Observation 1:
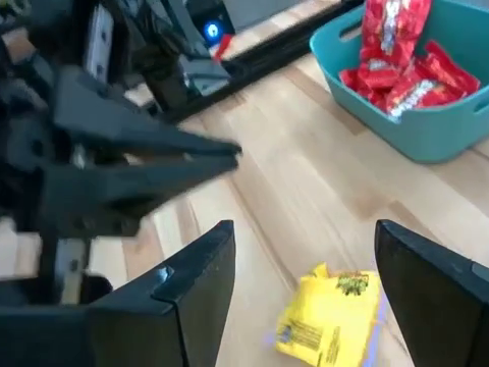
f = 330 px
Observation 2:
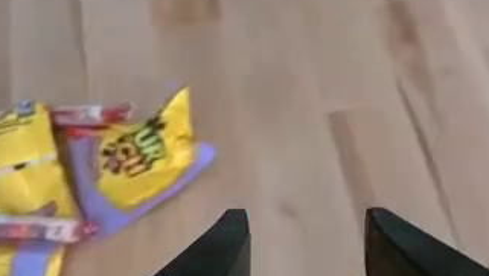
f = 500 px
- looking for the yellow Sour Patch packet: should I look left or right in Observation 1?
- right
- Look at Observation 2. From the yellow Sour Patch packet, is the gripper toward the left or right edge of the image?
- right
